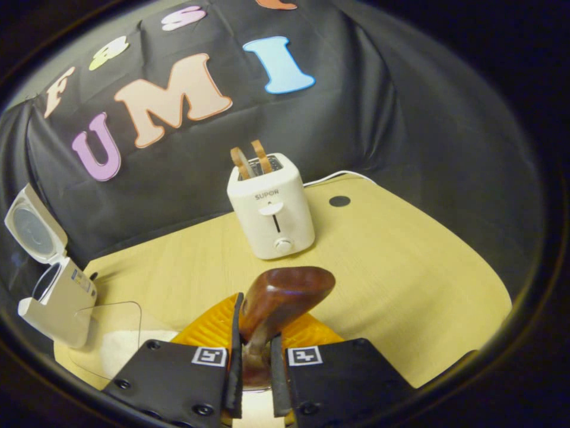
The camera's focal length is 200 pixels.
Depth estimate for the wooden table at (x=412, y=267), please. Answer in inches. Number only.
9.5
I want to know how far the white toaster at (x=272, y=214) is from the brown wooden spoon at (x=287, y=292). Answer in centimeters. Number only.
20.4
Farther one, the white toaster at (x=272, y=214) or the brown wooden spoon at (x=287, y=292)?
white toaster
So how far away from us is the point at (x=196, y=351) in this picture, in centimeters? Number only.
5.5
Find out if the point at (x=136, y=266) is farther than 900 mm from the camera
No
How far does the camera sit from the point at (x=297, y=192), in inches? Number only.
10.8
